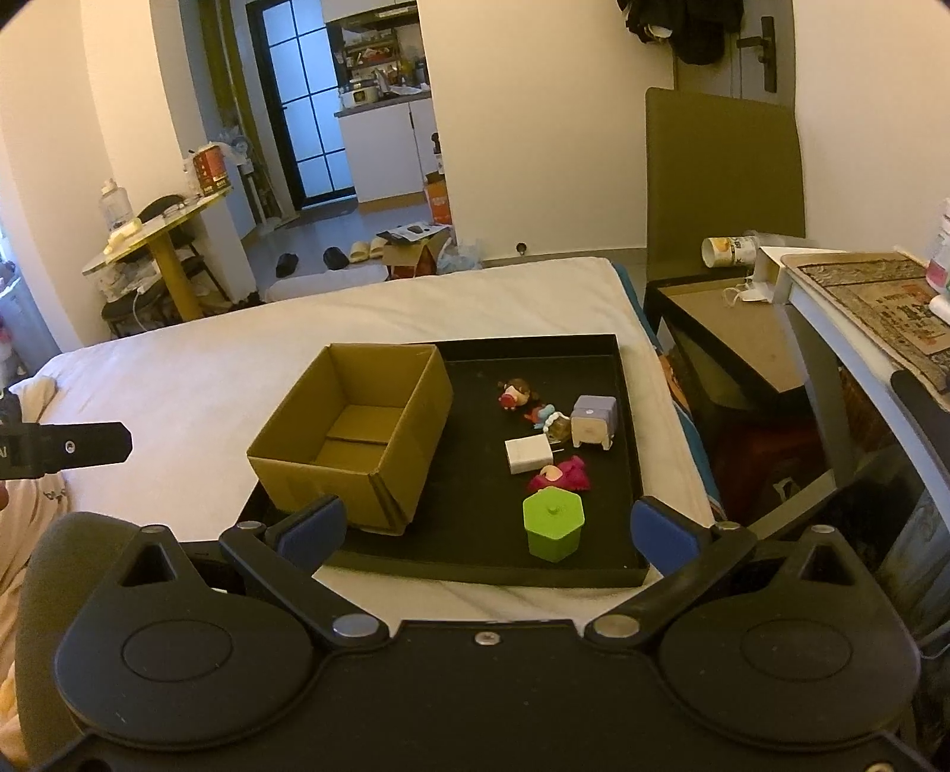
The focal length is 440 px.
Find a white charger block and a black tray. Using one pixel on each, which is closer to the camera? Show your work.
White charger block: at (528, 454), depth ≈ 45.4 cm
Black tray: at (475, 559), depth ≈ 38.8 cm
Compare the depths: 38.8 < 45.4
Closer to the camera: black tray
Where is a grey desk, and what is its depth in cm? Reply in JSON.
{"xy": [857, 354], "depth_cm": 21.6}
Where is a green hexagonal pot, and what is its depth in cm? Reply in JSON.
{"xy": [553, 525], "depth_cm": 34.9}
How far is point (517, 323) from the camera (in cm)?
67.8
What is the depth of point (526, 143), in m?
1.48
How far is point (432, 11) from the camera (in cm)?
112.4
